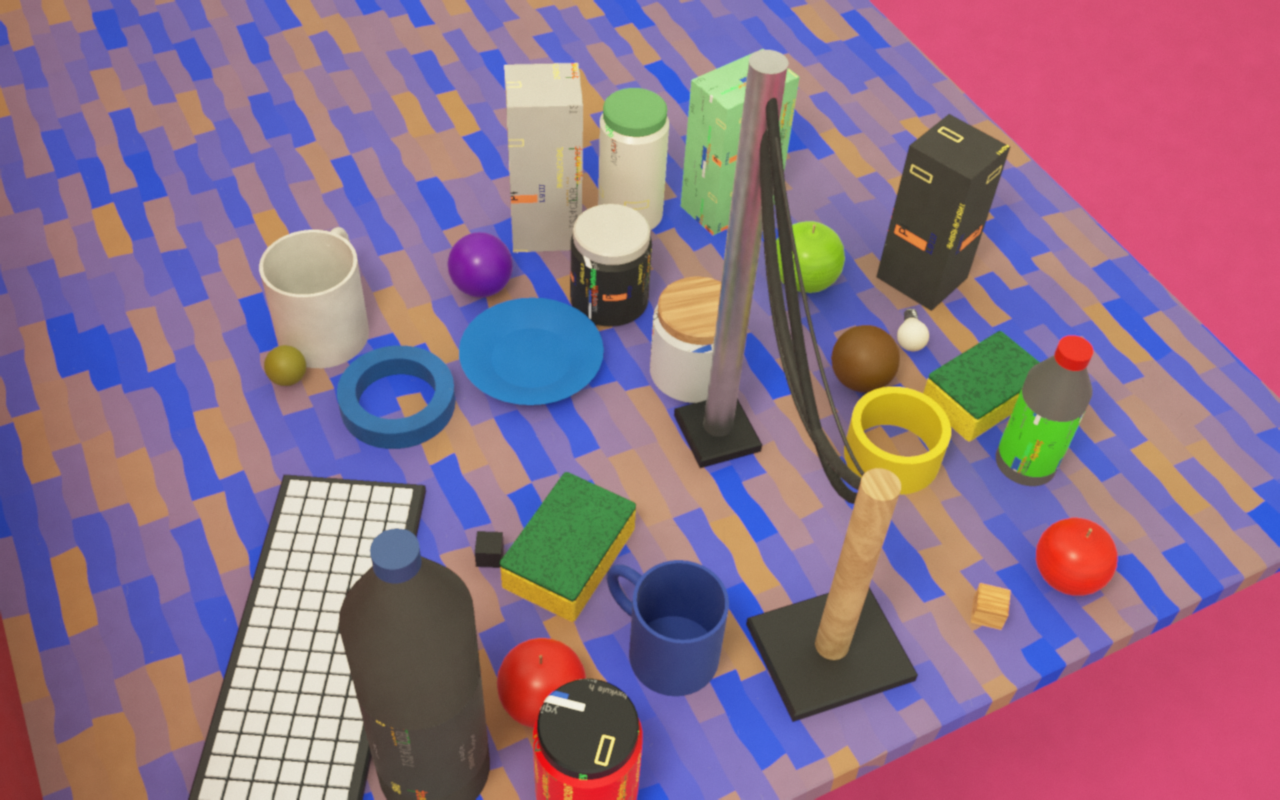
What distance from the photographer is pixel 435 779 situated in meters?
0.961

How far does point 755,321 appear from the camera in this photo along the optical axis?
1369 millimetres

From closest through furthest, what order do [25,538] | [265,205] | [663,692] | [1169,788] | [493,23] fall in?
1. [663,692]
2. [25,538]
3. [265,205]
4. [493,23]
5. [1169,788]

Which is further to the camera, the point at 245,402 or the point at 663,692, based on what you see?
the point at 245,402

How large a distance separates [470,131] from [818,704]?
2.658ft

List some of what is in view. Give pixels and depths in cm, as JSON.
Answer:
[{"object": "sponge", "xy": [568, 546], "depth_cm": 113.4}, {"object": "box", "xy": [544, 154], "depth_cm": 132.0}]

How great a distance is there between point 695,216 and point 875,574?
1.578 feet

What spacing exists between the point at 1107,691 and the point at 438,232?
3.838ft

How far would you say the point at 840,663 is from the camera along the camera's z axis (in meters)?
1.101

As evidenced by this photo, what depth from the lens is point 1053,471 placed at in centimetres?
123.7

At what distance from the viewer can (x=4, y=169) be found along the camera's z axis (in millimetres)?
1471

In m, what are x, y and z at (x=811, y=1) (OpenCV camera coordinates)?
(0.227, -0.527, 1.747)

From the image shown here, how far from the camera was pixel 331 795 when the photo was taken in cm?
100.8

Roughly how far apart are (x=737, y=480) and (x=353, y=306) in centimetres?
40.5

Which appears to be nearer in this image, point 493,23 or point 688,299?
point 688,299

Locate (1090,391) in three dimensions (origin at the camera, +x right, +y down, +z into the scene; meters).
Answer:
(0.398, -0.008, 1.167)

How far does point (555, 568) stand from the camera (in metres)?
1.120

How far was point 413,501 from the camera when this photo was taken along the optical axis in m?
1.189
